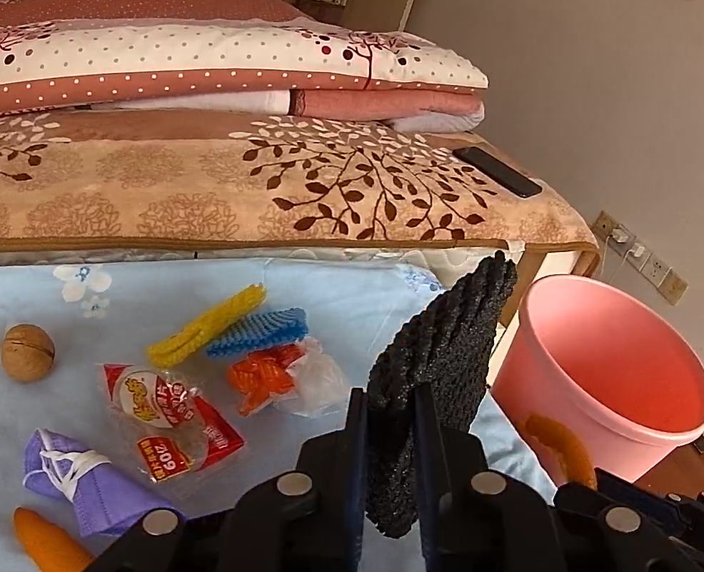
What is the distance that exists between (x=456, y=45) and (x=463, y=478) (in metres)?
2.41

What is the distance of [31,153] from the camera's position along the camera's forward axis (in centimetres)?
40.9

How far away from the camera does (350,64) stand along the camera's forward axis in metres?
0.61

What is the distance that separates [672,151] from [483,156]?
912 mm

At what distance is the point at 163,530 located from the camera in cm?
6.4

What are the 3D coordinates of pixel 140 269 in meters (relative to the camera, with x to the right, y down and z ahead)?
(-0.163, -0.013, 0.311)

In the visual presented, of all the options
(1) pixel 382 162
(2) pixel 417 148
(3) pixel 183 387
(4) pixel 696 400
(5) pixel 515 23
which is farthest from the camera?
(5) pixel 515 23

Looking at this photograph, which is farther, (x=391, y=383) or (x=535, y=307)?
(x=535, y=307)

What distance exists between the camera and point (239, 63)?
55.1 centimetres

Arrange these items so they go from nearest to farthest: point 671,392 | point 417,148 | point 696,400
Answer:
point 696,400
point 671,392
point 417,148

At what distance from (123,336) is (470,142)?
71.3cm

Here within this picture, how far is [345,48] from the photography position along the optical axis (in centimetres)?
60.1

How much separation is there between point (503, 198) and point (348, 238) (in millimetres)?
267

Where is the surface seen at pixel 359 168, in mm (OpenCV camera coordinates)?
(8, -152, 557)

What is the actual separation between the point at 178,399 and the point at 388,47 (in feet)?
2.09

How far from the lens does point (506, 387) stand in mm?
377

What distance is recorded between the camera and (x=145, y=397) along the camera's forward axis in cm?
21.6

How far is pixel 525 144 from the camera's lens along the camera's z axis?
1692mm

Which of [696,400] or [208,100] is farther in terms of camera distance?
[208,100]

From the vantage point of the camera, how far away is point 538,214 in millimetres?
623

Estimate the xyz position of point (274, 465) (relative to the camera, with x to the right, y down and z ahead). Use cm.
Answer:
(-4.5, 10.1, 23.2)

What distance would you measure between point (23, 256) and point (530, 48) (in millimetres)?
1932

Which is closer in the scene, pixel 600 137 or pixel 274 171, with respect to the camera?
pixel 274 171
